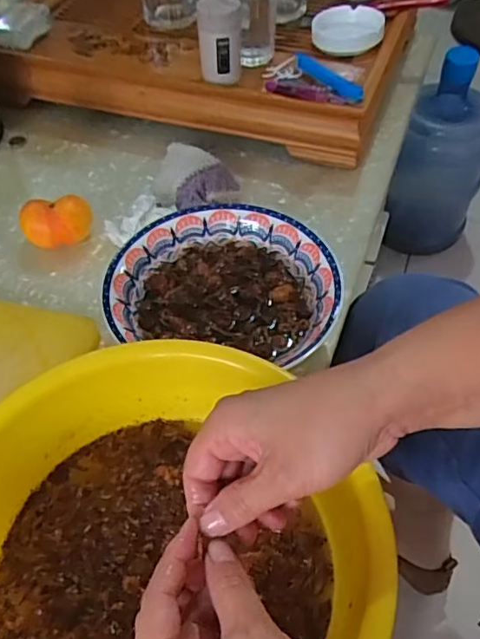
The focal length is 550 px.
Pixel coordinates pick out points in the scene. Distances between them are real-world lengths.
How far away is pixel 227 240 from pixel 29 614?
365 mm

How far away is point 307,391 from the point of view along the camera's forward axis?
26.7cm

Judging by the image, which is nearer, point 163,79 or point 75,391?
point 75,391

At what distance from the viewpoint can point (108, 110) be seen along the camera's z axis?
0.75 m

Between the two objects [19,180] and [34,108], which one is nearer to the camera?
[19,180]

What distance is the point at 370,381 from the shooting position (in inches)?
10.32

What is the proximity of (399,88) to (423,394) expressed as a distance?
0.65 m

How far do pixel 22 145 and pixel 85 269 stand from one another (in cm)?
26.0

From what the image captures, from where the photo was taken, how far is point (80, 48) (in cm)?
75.0

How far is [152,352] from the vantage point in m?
0.40

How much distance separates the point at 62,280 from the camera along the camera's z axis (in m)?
0.59

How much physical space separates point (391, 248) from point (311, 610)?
962 mm

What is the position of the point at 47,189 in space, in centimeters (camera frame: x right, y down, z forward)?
(-23.5, -15.7, 68.4)

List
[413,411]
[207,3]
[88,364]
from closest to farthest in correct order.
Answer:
[413,411], [88,364], [207,3]

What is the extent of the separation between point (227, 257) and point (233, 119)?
0.773 feet

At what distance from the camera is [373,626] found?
0.28 meters

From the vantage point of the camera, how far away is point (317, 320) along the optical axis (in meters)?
0.48

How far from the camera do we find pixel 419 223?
116.6 centimetres

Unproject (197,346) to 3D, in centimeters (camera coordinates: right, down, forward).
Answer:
(-3.1, 2.0, 39.6)

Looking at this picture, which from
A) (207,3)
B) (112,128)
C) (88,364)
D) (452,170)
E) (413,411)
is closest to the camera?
(413,411)

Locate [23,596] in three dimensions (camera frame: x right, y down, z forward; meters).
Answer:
(-0.145, 0.185, 0.354)

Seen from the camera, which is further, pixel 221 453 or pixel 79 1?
pixel 79 1

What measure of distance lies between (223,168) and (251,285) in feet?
0.66
